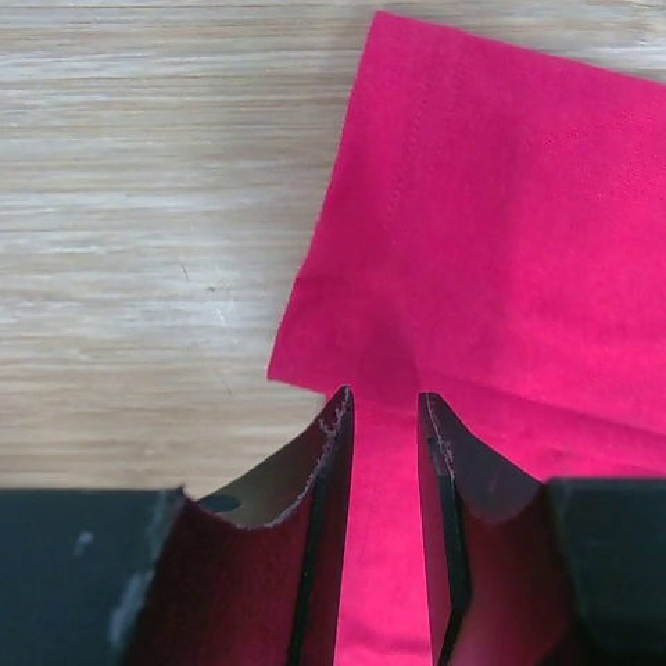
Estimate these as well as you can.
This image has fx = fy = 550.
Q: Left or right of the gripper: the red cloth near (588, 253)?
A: Right.
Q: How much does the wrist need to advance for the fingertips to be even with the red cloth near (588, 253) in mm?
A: 31 millimetres.
